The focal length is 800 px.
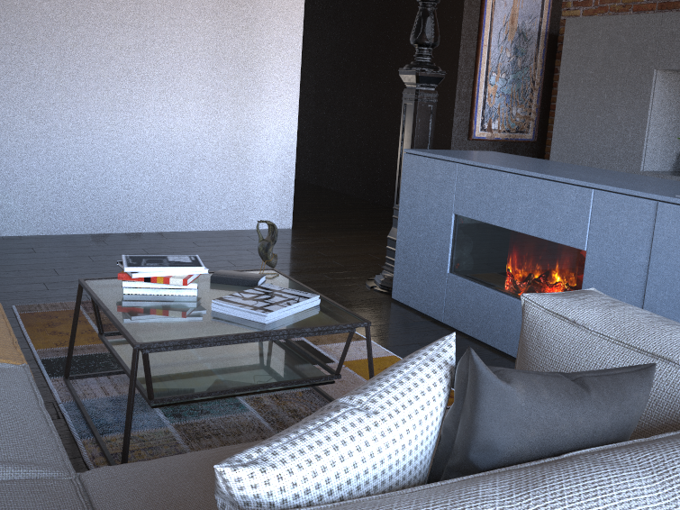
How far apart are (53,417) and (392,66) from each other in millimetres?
5831

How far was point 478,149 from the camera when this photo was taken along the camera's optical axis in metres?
7.16

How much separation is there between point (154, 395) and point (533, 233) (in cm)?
178

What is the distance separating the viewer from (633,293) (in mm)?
2955

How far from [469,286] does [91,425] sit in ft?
6.32

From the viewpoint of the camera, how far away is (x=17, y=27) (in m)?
5.17

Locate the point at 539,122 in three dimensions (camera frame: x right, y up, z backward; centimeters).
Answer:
(187, 125, -743)

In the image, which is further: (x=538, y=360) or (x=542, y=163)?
(x=542, y=163)

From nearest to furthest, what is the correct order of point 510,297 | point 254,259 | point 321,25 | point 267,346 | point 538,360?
point 538,360 → point 267,346 → point 510,297 → point 254,259 → point 321,25

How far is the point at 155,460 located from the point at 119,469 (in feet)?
0.25

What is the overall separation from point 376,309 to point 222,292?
5.12 feet

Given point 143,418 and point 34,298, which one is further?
point 34,298

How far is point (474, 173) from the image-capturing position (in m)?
3.74

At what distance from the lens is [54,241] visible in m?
5.36

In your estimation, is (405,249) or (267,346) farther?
(405,249)

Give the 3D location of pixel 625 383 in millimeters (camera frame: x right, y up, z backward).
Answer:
(480, -216, -1338)

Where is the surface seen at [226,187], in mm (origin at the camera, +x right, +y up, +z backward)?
(-863, 511, -6090)

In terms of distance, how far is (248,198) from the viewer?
6.19 m

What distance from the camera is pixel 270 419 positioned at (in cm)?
275

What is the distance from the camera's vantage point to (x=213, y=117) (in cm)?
592

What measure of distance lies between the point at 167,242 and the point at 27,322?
6.52 ft

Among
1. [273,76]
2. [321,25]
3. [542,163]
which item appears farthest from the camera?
[321,25]

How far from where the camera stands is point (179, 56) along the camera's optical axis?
18.7 feet
